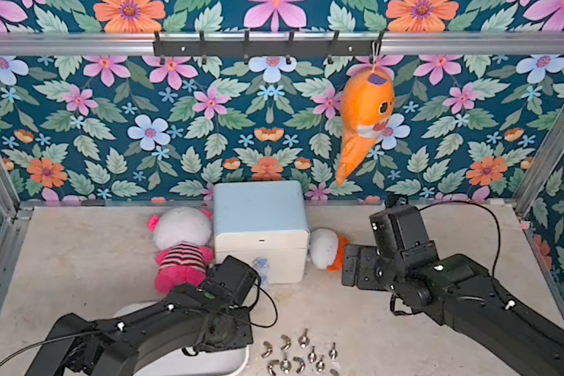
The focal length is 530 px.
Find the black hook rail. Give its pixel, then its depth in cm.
(335, 49), 93.4 cm
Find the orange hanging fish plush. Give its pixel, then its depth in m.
(369, 90), 0.935 m
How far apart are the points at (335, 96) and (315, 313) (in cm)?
43.1
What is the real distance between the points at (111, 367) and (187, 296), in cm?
20.6
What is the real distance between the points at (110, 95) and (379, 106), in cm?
51.3
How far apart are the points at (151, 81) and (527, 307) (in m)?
0.765
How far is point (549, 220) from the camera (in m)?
1.176
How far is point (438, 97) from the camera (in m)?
1.060
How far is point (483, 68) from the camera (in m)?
1.012
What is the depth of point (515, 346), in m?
0.536
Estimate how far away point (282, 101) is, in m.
1.068
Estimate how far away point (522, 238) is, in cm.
118.5
